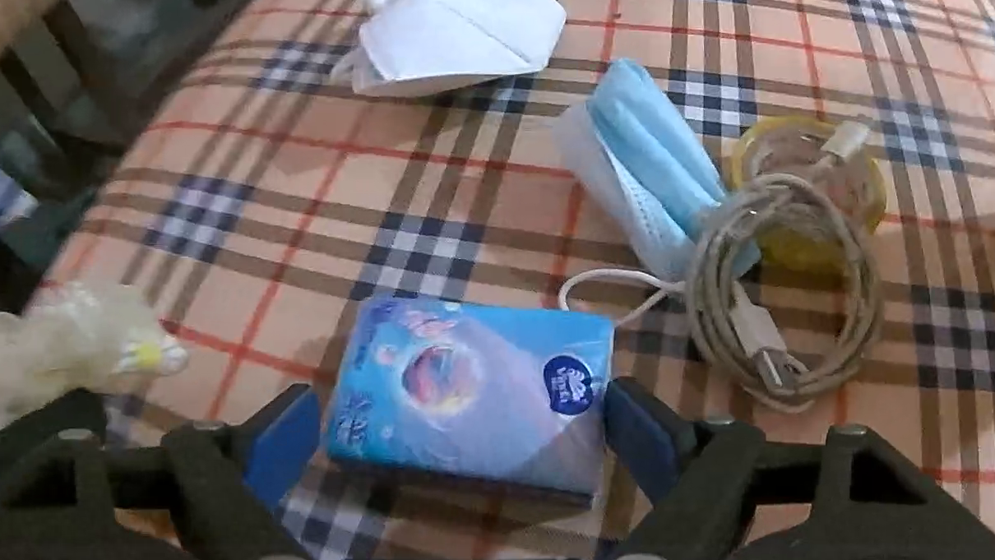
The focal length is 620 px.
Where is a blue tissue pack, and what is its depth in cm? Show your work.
Pixel: (469, 391)
Opposite edges: (340, 368), (602, 409)
Size in the image = sqrt((602 - 340)^2 + (409 - 368)^2) = 265 px
True size ≈ 5.7 cm
Depth = focal length * true size / size in the image = 620 * 5.7 / 265 = 13.3 cm
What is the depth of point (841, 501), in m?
0.06
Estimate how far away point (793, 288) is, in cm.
17.8
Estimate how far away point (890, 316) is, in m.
0.17
